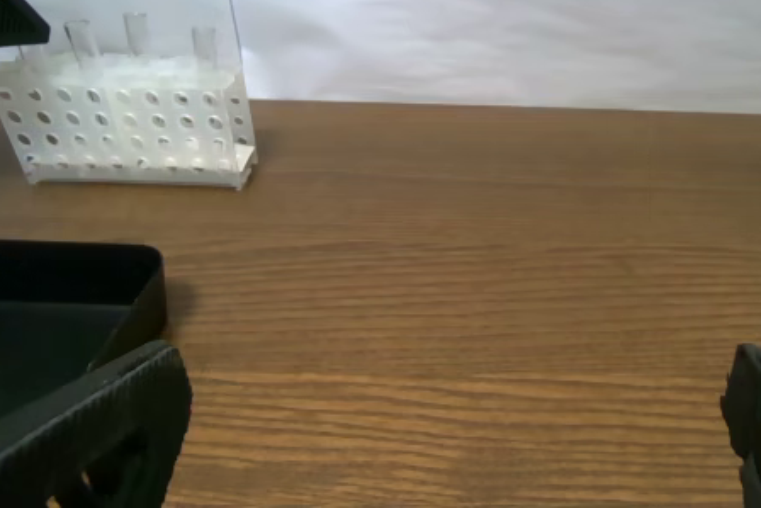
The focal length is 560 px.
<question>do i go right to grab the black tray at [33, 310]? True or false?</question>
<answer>false</answer>
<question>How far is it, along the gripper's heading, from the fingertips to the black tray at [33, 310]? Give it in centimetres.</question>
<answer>15.6</answer>
